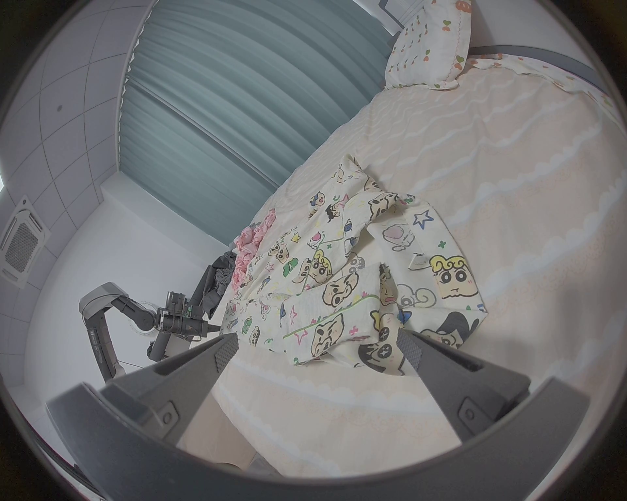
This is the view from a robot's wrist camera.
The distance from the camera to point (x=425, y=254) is 14.2 centimeters.
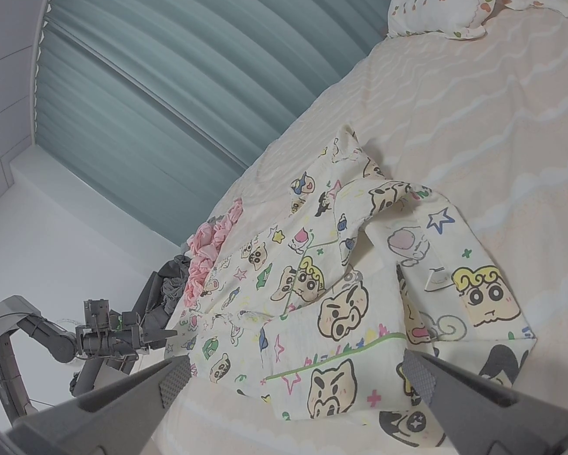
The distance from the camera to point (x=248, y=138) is 162.2 centimeters.
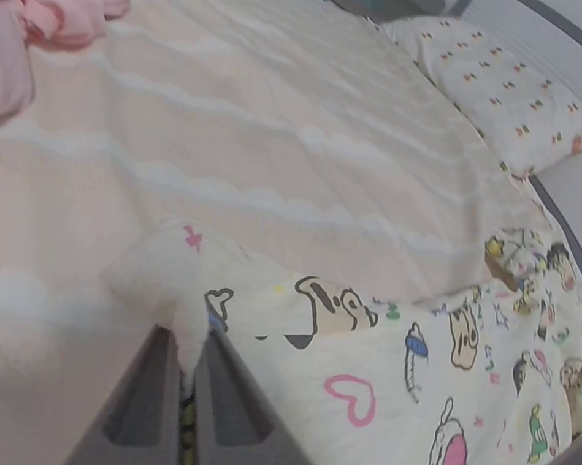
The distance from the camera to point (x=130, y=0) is 21.7 centimeters.
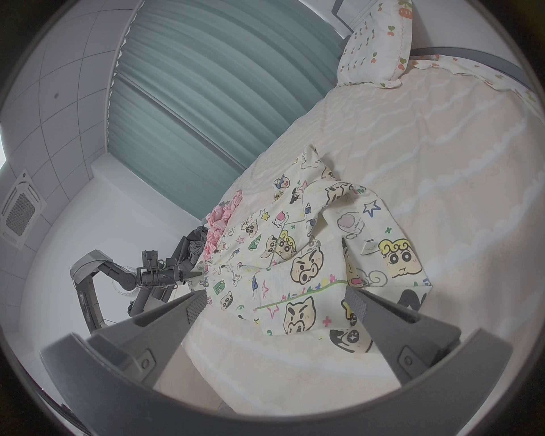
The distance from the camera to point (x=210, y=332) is 27.9 centimeters.
